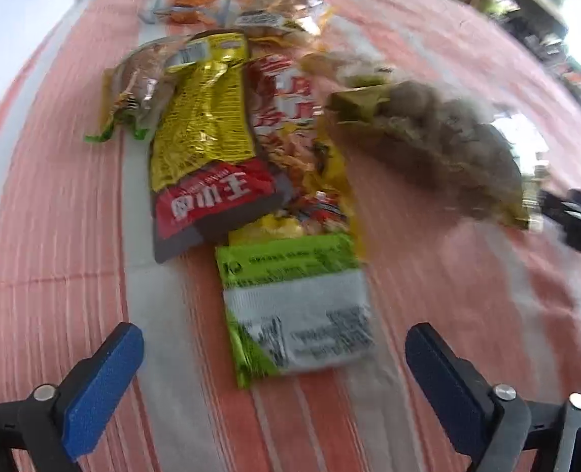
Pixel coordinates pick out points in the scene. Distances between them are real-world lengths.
| est. distance point (315, 453) to point (260, 141) | 0.13m |
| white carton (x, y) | no white carton visible |
| depth of the striped tablecloth at (40, 241) | 0.12m |
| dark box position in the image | no dark box in this image |
